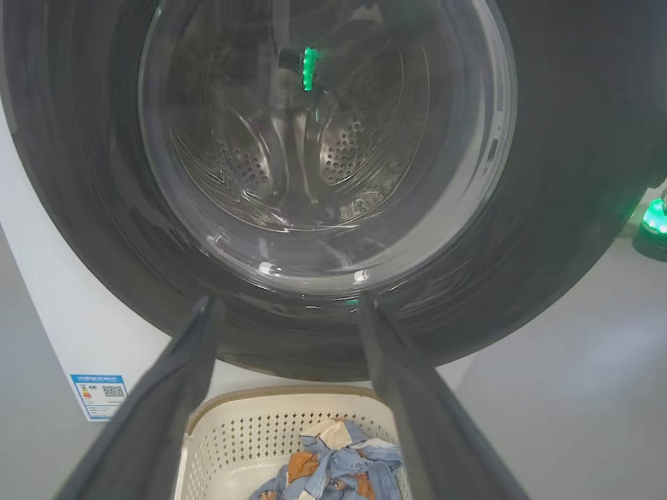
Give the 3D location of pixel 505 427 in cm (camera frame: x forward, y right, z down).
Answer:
(60.9, 29.0, 30.1)

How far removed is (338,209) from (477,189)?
0.482ft

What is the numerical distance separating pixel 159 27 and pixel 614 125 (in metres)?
0.358

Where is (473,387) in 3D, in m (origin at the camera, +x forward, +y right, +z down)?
(0.671, 0.260, 0.258)

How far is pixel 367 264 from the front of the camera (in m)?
0.391

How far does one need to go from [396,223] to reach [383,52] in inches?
6.77

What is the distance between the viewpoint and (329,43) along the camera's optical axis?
0.300 meters

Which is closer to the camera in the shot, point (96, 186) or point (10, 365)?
point (96, 186)

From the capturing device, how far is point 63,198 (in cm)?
25.4

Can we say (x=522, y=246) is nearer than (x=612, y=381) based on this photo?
Yes

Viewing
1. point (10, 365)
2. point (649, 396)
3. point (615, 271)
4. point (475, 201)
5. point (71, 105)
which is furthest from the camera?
point (615, 271)

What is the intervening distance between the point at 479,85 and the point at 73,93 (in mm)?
321

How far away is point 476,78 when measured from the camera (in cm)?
29.8

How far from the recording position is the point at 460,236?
35.2cm

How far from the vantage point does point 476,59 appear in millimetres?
288

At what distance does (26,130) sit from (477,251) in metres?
0.400

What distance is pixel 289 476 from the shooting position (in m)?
0.413

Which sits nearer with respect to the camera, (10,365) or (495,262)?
(495,262)

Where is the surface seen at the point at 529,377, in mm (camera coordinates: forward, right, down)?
(716, 386, 252)

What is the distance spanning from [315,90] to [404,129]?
9.9 cm

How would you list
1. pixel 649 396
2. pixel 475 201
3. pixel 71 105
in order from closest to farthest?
pixel 71 105 < pixel 475 201 < pixel 649 396

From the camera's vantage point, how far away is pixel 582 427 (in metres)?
0.635

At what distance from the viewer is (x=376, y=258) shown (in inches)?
15.38
